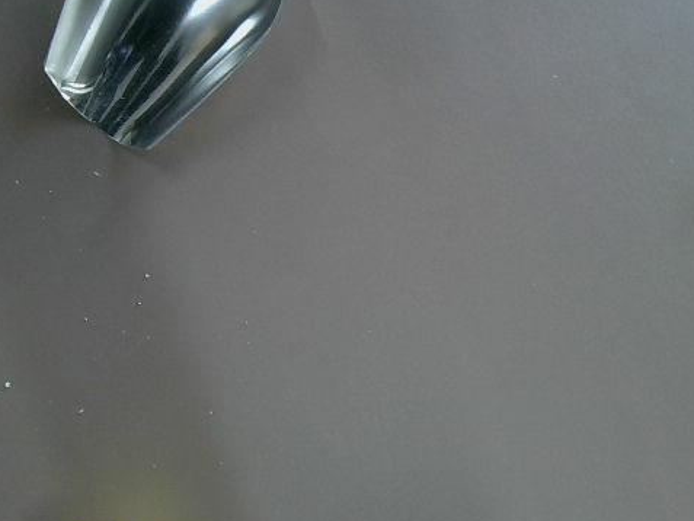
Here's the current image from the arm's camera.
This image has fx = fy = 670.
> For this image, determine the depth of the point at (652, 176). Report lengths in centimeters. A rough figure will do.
38
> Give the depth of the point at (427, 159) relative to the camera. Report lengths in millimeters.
373
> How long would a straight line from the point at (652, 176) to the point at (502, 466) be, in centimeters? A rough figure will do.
19
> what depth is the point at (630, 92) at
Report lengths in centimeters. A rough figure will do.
37
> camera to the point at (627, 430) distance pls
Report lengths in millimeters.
400
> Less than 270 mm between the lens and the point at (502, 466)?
nope
